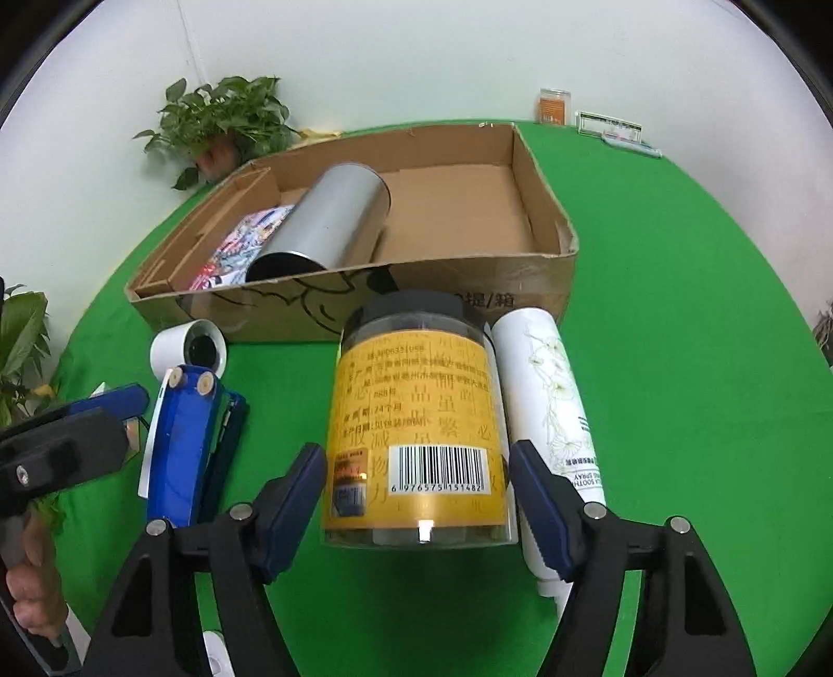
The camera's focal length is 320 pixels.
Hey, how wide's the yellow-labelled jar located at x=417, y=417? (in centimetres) Approx. 7.3 cm.
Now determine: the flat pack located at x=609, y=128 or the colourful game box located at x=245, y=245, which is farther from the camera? The flat pack.
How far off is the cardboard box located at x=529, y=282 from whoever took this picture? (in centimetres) Approx. 18.7 cm.
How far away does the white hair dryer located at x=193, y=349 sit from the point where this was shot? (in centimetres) Approx. 23.2 cm.
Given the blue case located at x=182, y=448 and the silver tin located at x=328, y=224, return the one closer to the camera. The blue case.
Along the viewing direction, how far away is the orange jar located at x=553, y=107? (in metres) Approx. 0.553 m.
